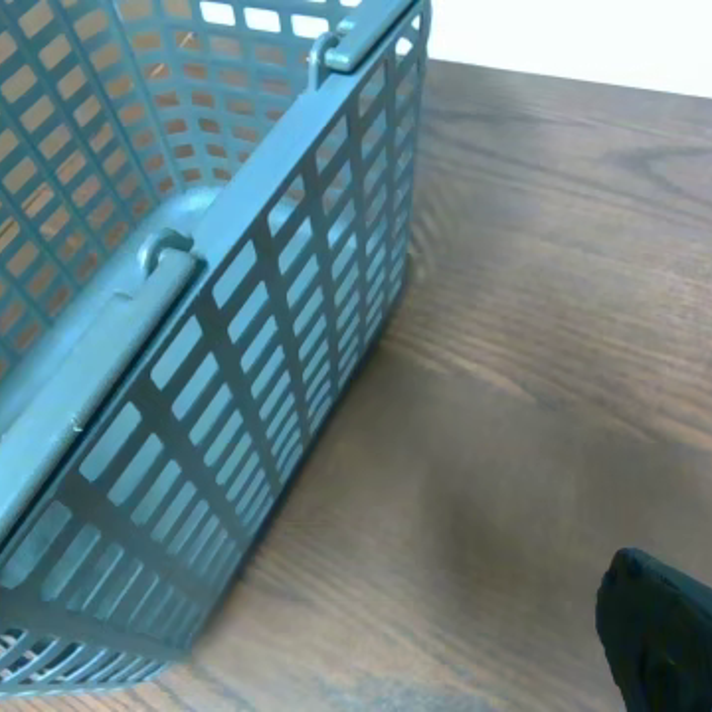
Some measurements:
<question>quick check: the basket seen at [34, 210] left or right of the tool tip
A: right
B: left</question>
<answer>B: left</answer>
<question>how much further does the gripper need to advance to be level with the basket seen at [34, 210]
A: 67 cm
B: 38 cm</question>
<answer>B: 38 cm</answer>
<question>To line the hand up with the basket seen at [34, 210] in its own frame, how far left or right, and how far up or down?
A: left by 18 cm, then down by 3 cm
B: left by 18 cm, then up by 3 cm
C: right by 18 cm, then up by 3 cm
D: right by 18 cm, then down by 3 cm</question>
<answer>A: left by 18 cm, then down by 3 cm</answer>
